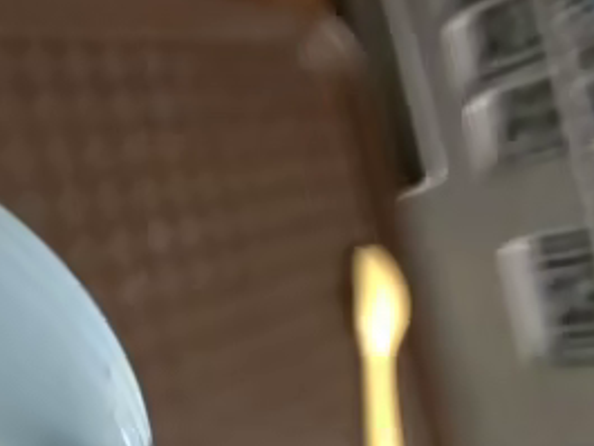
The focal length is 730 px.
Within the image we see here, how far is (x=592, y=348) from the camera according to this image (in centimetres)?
35.5

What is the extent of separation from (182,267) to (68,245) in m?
0.053

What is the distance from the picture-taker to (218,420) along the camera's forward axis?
0.941ft

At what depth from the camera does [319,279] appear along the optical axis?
1.154 ft

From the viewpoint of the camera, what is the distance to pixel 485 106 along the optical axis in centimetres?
36.1

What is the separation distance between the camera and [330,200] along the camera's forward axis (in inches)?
14.53

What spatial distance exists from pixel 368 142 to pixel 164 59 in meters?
0.130

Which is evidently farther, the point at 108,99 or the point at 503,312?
the point at 503,312

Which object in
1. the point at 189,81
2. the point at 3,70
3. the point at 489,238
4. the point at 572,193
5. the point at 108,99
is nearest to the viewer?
the point at 3,70

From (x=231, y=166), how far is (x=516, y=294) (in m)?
0.149

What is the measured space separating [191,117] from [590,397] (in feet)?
0.721

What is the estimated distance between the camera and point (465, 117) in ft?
1.203

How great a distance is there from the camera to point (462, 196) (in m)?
0.374

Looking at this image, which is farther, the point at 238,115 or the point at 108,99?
the point at 238,115

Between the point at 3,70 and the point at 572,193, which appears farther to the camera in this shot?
the point at 572,193

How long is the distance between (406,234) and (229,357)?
0.442ft

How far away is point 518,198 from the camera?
35.9 centimetres

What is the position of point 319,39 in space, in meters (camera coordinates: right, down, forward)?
(0.009, -0.093, 0.386)

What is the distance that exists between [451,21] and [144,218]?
0.179 m

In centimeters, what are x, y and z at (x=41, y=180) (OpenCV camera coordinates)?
(-8.9, -1.5, 24.5)

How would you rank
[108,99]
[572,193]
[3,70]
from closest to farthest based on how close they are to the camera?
[3,70]
[108,99]
[572,193]

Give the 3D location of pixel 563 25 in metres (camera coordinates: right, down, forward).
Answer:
(0.110, -0.083, 0.341)

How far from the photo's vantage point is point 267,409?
0.309 metres
